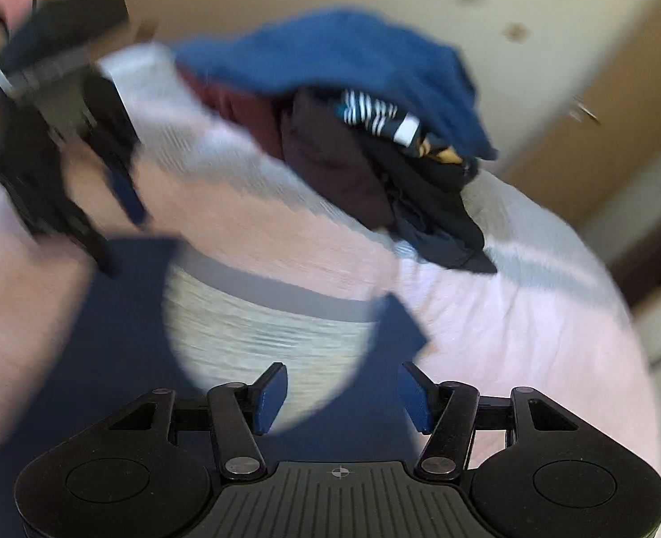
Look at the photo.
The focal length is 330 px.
Operator: The navy shirt @ <117, 328> to the spot at <401, 211>, how far?
A: 20.0 cm B: 31.3 cm
Robot: B
Operator: Figure out whether the spot at <412, 334> or the navy shirt @ <117, 328> is nearer the camera.
A: the spot at <412, 334> B: the navy shirt @ <117, 328>
Robot: B
Operator: Now find how far the spot at <412, 334> is from the spot at <616, 169>.
A: 203.0 cm B: 94.7 cm
Robot: A
Operator: Depth of the spot at <163, 365> from the viewer?
A: 8.9 cm B: 20.9 cm C: 13.6 cm D: 32.1 cm
Robot: B
Operator: which is nearer, the spot at <82, 390> or the spot at <616, 169>
A: the spot at <616, 169> B: the spot at <82, 390>
Robot: B
Operator: distance from camera to the spot at <124, 367>?
A: 11.1 cm B: 34.0 cm C: 19.4 cm
Robot: C
Operator: What distance is the spot at <401, 211> from the camera at?
A: 175.4 cm B: 378.0 cm C: 37.8 cm D: 81.4 cm
Robot: C
